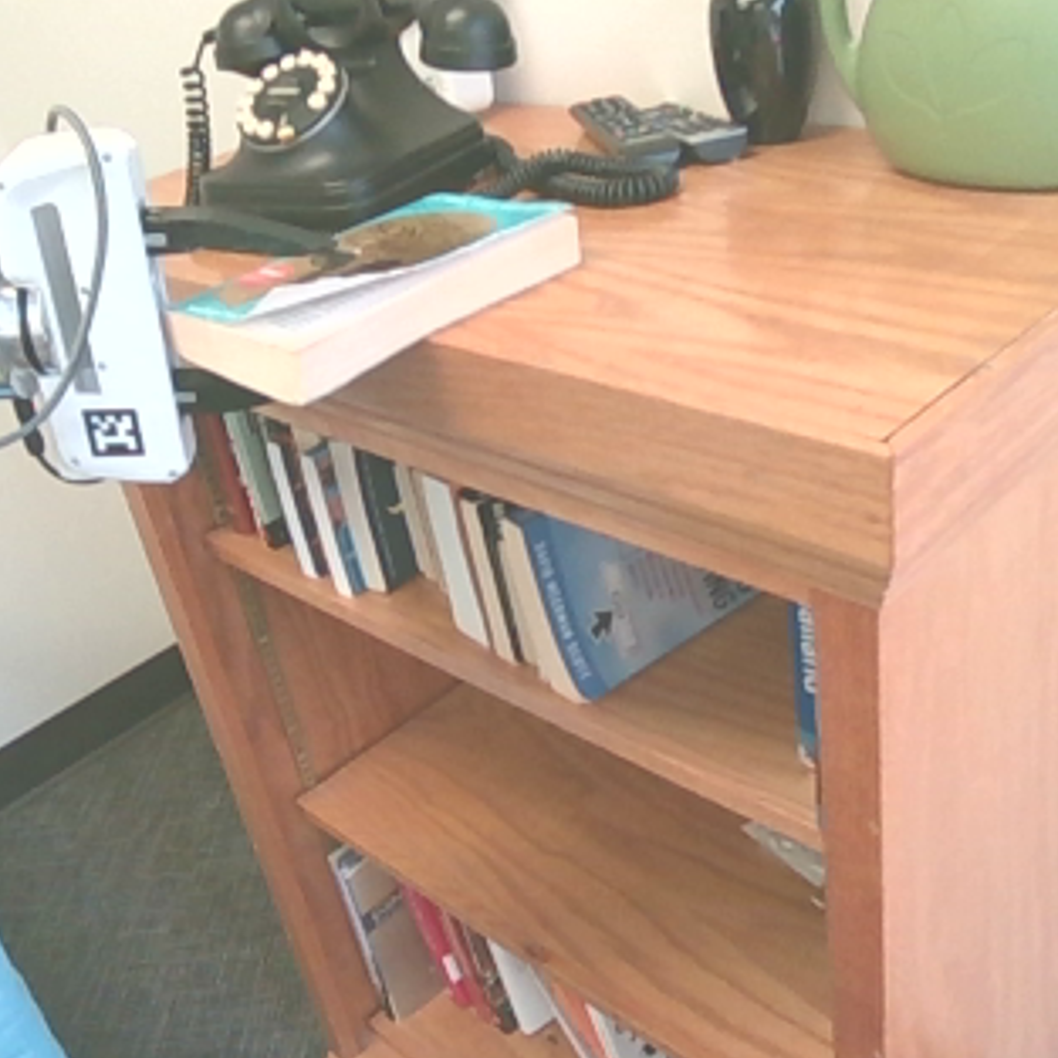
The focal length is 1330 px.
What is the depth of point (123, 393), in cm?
74.8
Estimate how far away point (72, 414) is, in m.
0.755
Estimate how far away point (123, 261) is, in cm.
70.3
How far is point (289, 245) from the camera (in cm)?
70.8
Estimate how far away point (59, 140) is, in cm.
68.0
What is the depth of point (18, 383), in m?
0.729
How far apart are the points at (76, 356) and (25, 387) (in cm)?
3.4
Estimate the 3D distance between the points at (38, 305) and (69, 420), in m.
0.071
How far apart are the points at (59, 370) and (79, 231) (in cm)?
8.4
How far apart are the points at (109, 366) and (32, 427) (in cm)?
7.3
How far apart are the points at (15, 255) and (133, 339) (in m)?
0.072
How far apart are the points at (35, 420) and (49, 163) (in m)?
0.162
